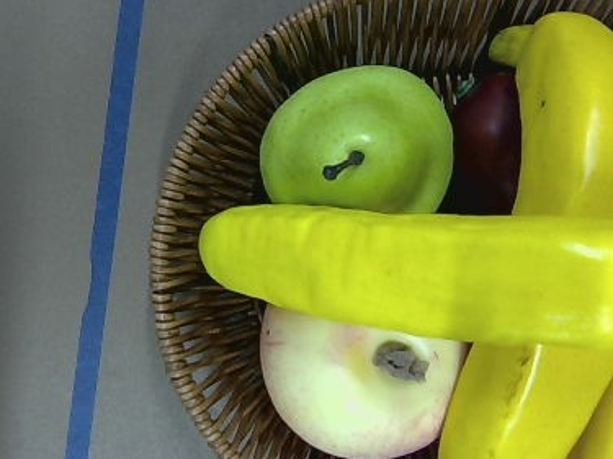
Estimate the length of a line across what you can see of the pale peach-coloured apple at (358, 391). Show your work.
True span ≈ 6.7 cm
Opposite edges: (263, 372), (444, 408)
Span in the image = √((444 − 263)² + (408 − 372)²) = 185 px
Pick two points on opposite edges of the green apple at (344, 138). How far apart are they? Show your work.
True span ≈ 7.2 cm
Opposite edges: (262, 138), (451, 138)
Span in the image = 451 − 262 = 189 px
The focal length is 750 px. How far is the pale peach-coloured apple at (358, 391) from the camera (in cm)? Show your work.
Distance from the camera = focal length × true span / span in the image = 750 × 6.7 / 185 = 27.2 cm
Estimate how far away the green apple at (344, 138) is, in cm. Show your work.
Distance from the camera = focal length × true span / span in the image = 750 × 7.2 / 189 = 28.6 cm
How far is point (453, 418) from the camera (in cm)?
25.4
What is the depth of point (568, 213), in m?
0.23
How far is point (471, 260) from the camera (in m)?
0.21
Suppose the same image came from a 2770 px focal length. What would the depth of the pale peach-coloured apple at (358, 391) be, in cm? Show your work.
Distance from the camera = focal length × true span / span in the image = 2770 × 6.7 / 185 = 100.3 cm
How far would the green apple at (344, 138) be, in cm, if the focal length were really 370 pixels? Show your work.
Distance from the camera = focal length × true span / span in the image = 370 × 7.2 / 189 = 14.1 cm
